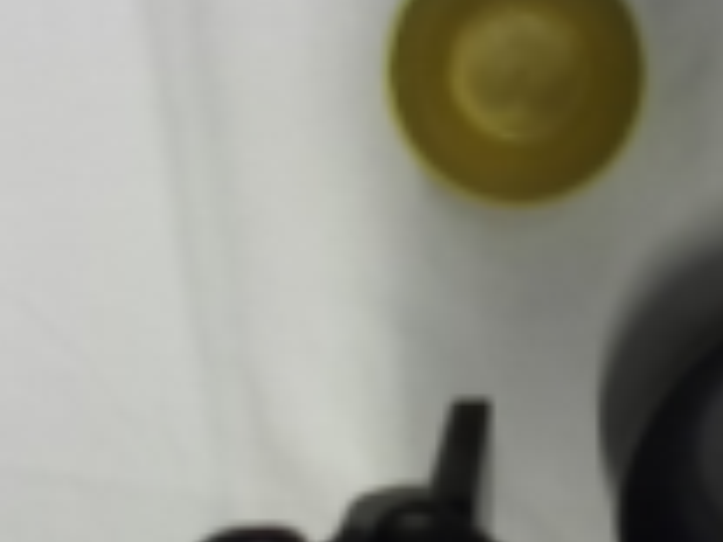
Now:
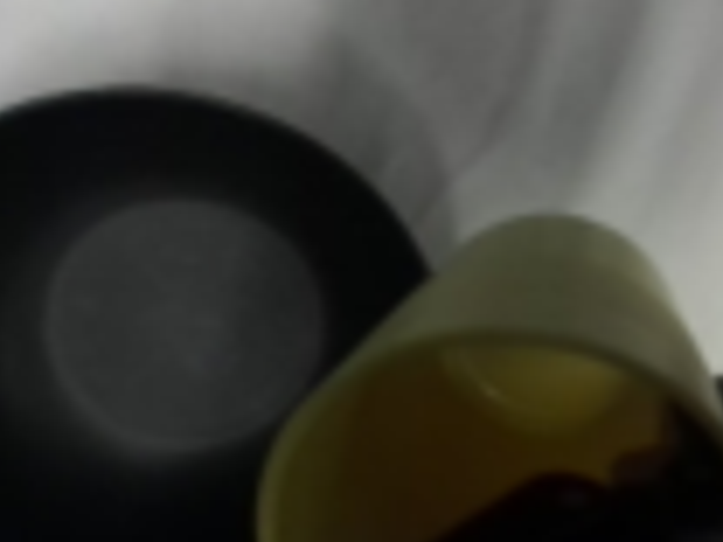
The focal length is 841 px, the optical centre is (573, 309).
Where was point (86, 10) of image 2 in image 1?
[672, 232]
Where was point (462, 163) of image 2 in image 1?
out of view
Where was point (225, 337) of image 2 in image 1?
out of view
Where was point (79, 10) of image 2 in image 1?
[667, 234]
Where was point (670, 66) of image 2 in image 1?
out of view
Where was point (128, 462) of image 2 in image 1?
out of view
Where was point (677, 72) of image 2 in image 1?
out of view
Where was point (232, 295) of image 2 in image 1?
out of view
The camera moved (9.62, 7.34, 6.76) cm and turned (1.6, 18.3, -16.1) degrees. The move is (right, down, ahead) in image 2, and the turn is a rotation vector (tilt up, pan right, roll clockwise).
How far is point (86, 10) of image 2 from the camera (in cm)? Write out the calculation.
Match in image 1: (672, 232)
Lens distortion: small
Corrected for the turn = (672, 232) rotated by (-1.6, -18.3, 16.1) degrees = (419, 248)
Shift in x = 419 − 86 = 333 px
Pixels from centre = 419 − 573 = -154 px
Depth = (focal length × move right − pixels from centre × move ahead) ÷ shift = (841 × 9.62 − (-154) × 6.76) ÷ 333 = (8090.42 − (-1041.04)) ÷ 333 = 9131.46 ÷ 333 = 27.4 cm
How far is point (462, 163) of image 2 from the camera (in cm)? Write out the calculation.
Match in image 1: out of view, so can't triangulate
Estimated depth ≈ 31.8 cm
